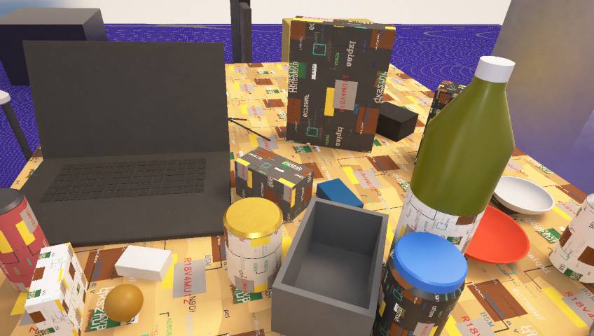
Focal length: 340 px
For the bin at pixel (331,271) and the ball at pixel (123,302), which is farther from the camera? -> The bin lies farther out.
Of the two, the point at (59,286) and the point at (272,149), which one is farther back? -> The point at (272,149), by depth.
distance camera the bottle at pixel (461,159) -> The depth is 33.8 cm.
